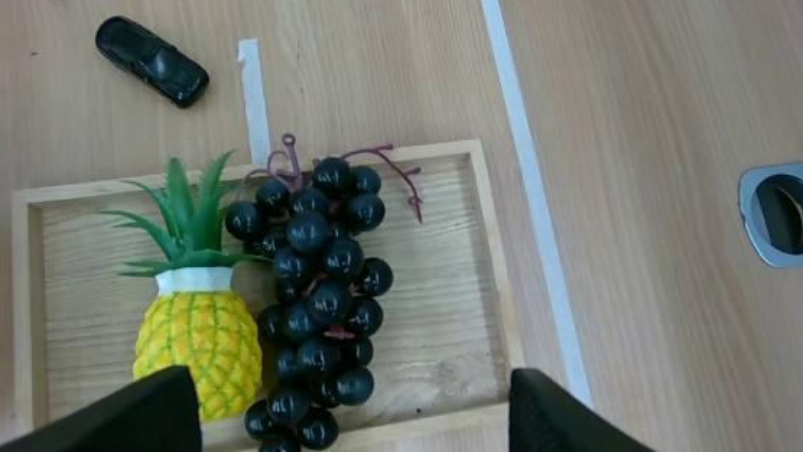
Tell me the actual length of the small black toy car at pixel column 153, row 62.
a: 70 millimeters
b: 34 millimeters
c: 49 millimeters
d: 24 millimeters
a

Farther one, the yellow toy pineapple at pixel column 198, row 325 or the round metal grommet at pixel column 799, row 213?
a: the round metal grommet
b: the yellow toy pineapple
a

Check whether the width of the small black toy car at pixel column 153, row 62 is under 60 millimeters.
a: Yes
b: No
a

